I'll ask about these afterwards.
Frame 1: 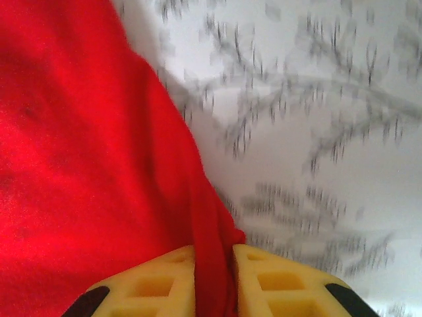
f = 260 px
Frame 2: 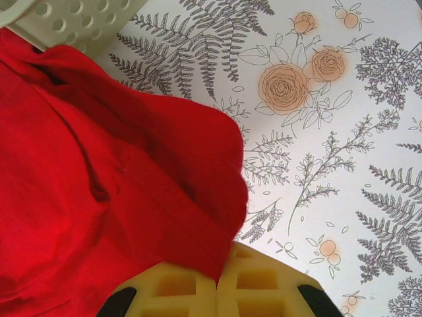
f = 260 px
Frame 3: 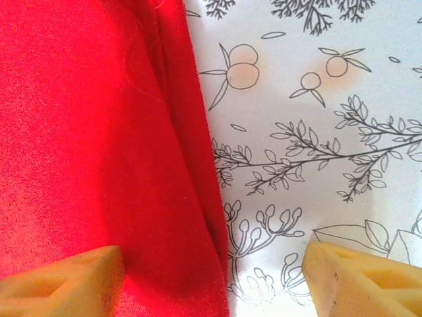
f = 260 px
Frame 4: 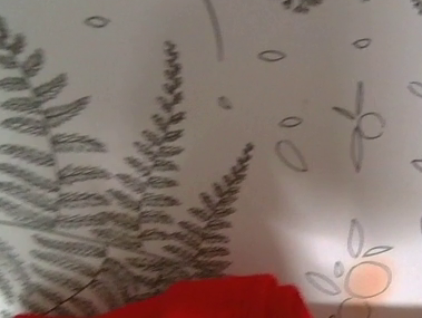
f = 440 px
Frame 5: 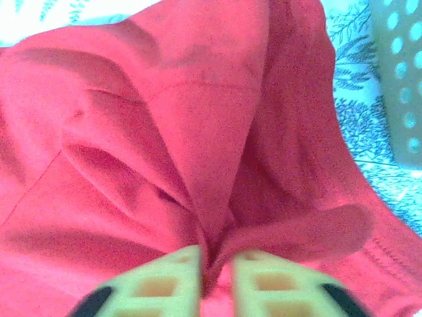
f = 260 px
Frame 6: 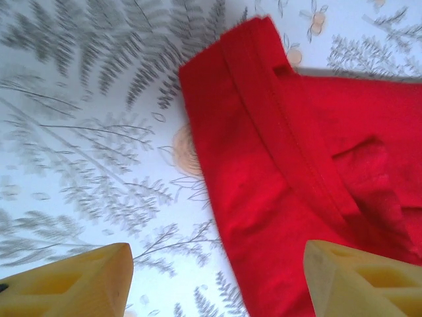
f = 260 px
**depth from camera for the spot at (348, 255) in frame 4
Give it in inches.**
~4.3 in

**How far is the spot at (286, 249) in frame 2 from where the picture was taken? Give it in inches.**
~7.7 in

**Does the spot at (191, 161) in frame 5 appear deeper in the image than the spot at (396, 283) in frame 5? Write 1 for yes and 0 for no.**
0

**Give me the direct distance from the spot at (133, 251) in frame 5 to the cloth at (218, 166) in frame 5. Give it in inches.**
~2.6 in

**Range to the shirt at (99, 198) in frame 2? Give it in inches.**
~5.9 in

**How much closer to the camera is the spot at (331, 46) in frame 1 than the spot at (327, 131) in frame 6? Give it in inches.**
4.3 in

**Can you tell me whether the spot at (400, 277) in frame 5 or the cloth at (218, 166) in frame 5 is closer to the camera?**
the cloth at (218, 166) in frame 5

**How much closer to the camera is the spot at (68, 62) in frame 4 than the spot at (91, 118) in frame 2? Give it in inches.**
2.1 in

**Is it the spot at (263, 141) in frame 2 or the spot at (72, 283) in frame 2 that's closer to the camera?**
the spot at (72, 283) in frame 2

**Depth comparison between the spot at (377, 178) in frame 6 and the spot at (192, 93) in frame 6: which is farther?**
the spot at (377, 178) in frame 6

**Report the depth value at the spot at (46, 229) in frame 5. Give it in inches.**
~5.8 in

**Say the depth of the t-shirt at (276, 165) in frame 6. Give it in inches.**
~6.5 in

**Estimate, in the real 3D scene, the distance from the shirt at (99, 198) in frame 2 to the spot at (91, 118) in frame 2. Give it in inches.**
~1.8 in

